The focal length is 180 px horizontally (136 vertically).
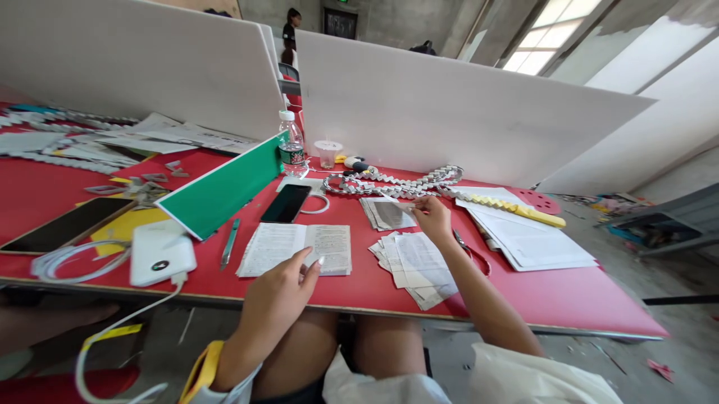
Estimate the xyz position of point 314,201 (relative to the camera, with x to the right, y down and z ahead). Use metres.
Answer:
(-0.127, -0.006, 0.462)

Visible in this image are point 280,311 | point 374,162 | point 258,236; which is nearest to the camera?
point 280,311

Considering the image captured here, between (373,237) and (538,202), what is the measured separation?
1.35 meters

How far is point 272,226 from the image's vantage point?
37.7cm

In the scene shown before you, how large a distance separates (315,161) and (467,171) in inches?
22.99

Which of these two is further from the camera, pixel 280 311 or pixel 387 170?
pixel 387 170

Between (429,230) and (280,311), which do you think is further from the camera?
(429,230)

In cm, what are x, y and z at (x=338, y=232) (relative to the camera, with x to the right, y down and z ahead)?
(-5.5, 8.5, 38.6)

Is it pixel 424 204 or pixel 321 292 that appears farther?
pixel 424 204

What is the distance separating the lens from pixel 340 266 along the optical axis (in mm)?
320

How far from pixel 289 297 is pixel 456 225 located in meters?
0.45

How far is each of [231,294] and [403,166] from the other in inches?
25.93

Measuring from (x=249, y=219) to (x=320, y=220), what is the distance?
158mm

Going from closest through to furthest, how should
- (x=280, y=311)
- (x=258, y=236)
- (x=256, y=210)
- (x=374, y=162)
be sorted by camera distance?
(x=280, y=311) → (x=258, y=236) → (x=256, y=210) → (x=374, y=162)

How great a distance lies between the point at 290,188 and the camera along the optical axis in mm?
634

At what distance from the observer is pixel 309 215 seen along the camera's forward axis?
0.43 metres

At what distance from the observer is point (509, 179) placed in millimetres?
708

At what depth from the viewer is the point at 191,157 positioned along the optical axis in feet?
1.66

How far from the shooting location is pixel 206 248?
0.33 m

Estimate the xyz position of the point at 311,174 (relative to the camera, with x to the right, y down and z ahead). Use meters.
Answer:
(-0.164, -0.124, 0.566)

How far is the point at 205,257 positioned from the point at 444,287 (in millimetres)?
450

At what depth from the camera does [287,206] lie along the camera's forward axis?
1.880 ft

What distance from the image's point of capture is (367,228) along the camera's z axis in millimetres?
425
